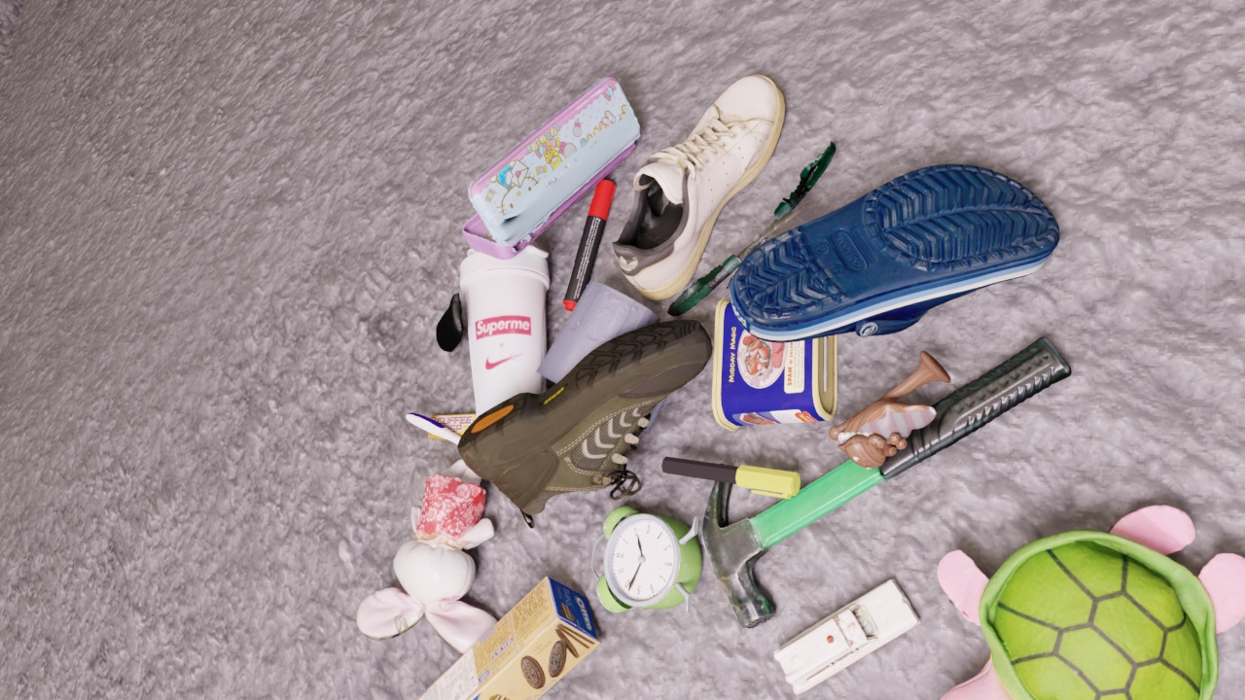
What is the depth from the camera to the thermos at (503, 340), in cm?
92.6
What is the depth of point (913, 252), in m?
0.665
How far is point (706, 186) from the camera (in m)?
0.807
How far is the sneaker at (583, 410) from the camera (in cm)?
77.8
